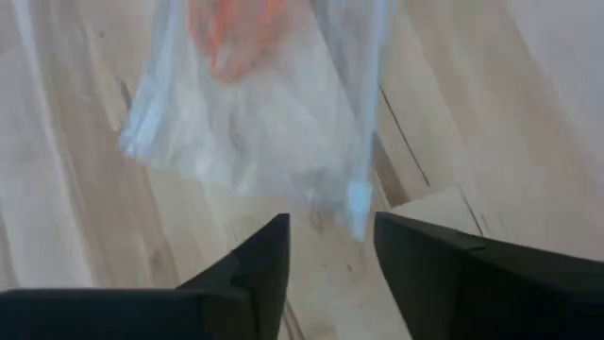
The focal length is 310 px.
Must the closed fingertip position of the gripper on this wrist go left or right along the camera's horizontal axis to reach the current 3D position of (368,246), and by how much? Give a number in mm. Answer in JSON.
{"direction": "right", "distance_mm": 21}

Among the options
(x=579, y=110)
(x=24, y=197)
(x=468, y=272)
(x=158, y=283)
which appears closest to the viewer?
(x=468, y=272)

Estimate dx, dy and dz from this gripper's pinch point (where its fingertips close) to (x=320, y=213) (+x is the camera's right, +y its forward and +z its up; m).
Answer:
(-0.002, 0.046, -0.003)

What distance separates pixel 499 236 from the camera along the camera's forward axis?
140 millimetres

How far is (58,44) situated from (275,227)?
0.667 feet

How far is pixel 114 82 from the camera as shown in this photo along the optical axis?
18.4 centimetres

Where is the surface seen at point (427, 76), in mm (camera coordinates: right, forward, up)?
(62, 152, 47)

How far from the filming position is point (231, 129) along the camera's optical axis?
168mm

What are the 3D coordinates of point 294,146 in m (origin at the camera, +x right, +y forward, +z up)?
(-0.005, 0.161, 0.013)

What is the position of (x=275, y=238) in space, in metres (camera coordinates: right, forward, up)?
(-0.008, 0.083, -0.018)

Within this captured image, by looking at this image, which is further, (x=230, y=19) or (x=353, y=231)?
(x=230, y=19)

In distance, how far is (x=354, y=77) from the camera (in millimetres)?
159

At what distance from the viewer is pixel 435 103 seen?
0.15 m

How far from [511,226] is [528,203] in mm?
13

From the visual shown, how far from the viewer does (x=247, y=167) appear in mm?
165

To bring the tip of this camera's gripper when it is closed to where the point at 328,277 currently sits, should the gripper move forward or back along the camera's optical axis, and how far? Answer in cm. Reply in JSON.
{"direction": "forward", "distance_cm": 4.3}

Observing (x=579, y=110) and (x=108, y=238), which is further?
(x=108, y=238)

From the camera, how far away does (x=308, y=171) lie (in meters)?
0.16

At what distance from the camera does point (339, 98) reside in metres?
0.16

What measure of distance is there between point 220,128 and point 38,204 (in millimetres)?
127

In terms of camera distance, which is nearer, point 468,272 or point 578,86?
point 468,272

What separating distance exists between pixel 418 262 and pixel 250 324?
3.9 centimetres

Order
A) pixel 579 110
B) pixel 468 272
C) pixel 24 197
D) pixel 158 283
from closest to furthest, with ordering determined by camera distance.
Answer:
pixel 468 272 → pixel 579 110 → pixel 158 283 → pixel 24 197

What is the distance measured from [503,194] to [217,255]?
0.475 ft

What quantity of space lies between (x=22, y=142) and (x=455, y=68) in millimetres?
259

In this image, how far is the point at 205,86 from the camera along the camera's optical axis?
173 millimetres

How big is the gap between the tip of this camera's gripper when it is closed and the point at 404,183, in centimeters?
5.7
